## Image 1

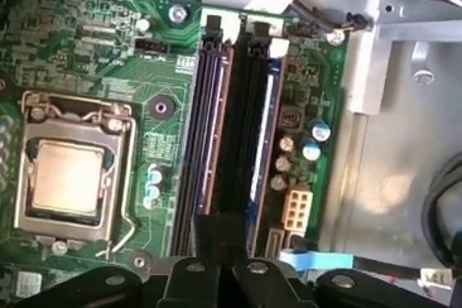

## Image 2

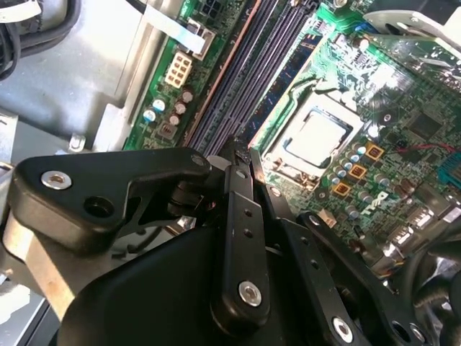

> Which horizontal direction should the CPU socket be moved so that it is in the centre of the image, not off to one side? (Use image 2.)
left
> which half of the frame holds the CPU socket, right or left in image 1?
left
